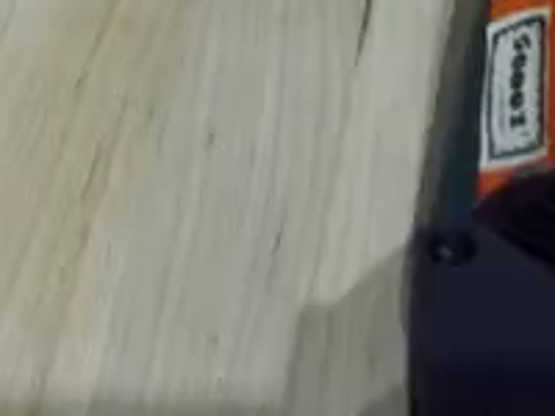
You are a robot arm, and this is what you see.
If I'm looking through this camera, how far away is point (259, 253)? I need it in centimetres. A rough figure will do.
About 26 centimetres.
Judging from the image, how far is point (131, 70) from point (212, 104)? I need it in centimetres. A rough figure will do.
About 2 centimetres.
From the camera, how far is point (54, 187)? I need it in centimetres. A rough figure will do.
About 26 centimetres.
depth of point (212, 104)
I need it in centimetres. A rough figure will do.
About 27 centimetres.
